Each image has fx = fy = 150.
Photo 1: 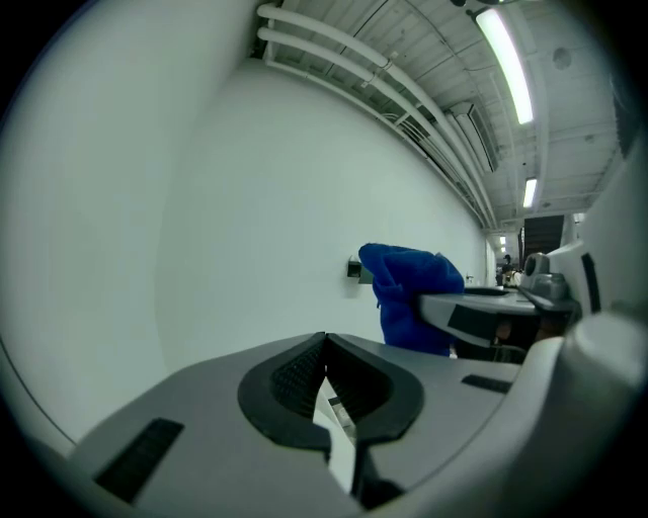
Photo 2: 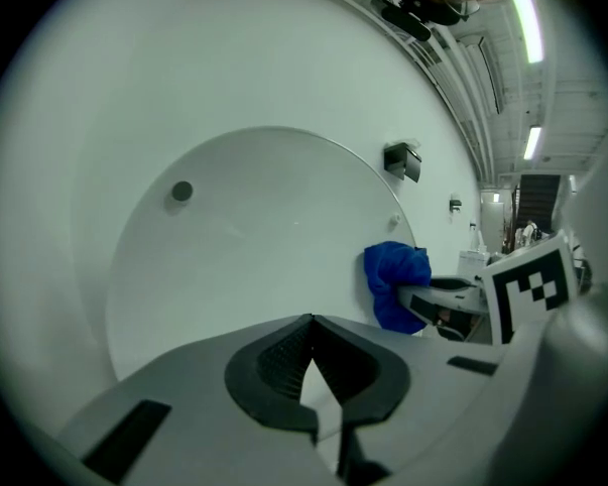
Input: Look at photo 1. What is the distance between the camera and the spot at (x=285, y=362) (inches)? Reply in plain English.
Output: About 2.6 inches.
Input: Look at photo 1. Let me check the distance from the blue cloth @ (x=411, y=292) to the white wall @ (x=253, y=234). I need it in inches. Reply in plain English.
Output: 29.2 inches
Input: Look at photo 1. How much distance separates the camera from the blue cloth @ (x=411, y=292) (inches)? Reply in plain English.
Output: Somewhere near 4.7 inches.
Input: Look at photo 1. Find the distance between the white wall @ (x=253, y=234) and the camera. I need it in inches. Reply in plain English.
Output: Looks like 27.9 inches.
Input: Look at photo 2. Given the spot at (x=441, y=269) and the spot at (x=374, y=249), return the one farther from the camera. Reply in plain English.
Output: That would be the spot at (x=441, y=269).
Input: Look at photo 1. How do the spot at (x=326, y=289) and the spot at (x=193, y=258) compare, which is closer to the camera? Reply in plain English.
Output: The spot at (x=193, y=258).
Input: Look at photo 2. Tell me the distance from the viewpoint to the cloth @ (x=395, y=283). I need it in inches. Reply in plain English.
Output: The depth is 6.8 inches.
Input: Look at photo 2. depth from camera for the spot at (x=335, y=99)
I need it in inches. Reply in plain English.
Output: 17.2 inches, roughly.
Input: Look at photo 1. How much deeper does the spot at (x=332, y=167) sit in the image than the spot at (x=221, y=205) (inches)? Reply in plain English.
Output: 11.5 inches, approximately.
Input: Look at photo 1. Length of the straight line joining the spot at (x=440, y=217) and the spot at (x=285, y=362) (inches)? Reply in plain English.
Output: I get 93.5 inches.
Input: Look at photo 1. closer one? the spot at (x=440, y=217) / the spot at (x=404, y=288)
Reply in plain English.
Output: Closer: the spot at (x=404, y=288)
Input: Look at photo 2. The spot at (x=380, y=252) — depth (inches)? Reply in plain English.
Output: About 7.1 inches.
